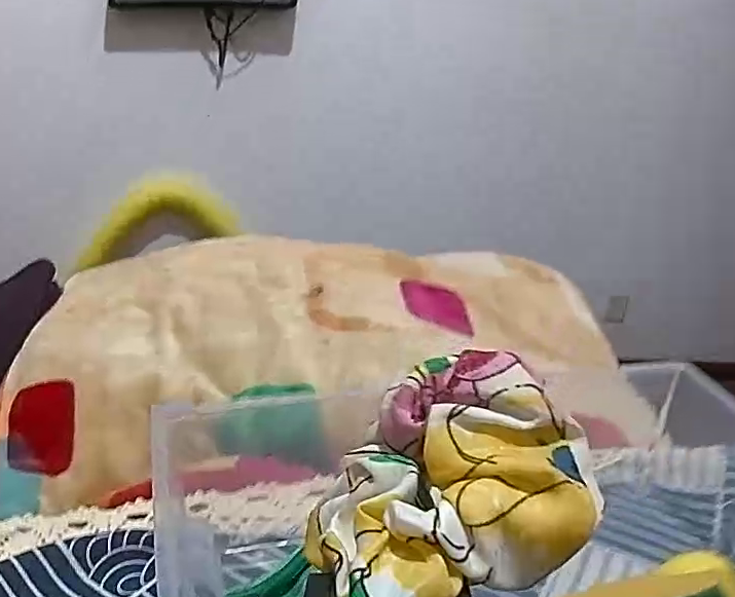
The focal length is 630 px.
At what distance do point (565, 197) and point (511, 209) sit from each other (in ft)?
0.54

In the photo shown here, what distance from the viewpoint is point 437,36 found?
1398mm

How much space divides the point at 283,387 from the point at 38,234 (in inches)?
42.07

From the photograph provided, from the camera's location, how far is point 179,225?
1407 mm

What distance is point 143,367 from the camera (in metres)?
0.56

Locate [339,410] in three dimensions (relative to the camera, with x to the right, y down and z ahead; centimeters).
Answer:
(-1.1, 4.4, 24.9)

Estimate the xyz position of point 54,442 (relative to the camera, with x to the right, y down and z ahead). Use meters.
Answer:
(-0.279, 0.115, 0.502)

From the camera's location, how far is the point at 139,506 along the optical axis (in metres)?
0.28

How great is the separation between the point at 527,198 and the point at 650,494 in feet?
4.56

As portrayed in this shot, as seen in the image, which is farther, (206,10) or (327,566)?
(206,10)

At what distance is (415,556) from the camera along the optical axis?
10.4cm

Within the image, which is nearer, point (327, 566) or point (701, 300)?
point (327, 566)

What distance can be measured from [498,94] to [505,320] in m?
0.91

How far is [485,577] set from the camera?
0.336 feet

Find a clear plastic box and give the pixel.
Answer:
[185, 552]

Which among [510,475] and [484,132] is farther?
[484,132]

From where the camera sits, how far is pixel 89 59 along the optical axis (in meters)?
1.23

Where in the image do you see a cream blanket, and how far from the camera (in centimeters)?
(288, 315), 64.6 centimeters

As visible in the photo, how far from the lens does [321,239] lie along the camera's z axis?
60.33 inches
